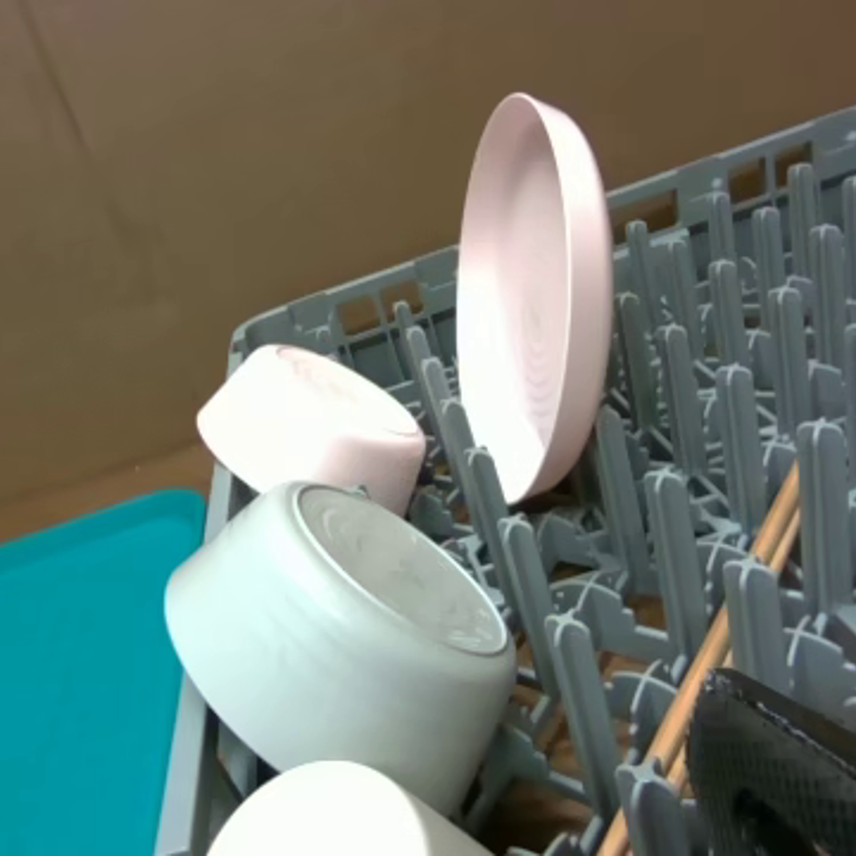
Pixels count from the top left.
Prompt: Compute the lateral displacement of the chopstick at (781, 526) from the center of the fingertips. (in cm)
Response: right by 17.9 cm

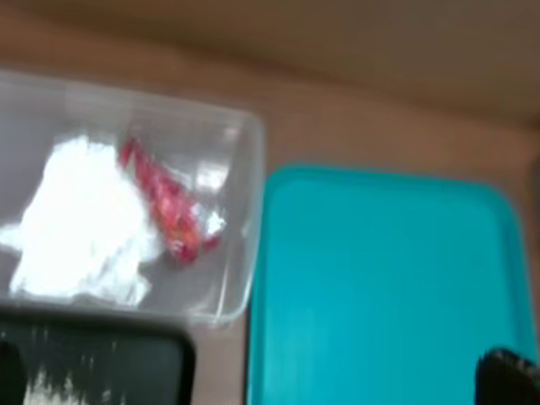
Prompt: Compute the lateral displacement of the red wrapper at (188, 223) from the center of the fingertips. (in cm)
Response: left by 6.5 cm

